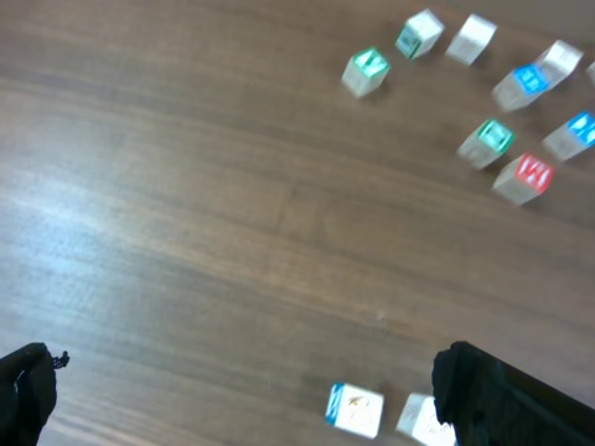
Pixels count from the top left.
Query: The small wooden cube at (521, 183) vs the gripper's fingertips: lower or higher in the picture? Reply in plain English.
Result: The small wooden cube at (521, 183) is higher in the picture.
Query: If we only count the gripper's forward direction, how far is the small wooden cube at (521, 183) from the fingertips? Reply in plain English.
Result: About 27.5 centimetres, forward only.
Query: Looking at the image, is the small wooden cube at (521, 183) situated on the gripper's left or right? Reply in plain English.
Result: Right for the small wooden cube at (521, 183).
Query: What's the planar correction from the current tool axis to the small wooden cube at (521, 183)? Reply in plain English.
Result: Move 24.8 centimetres right and 5.6 centimetres down.
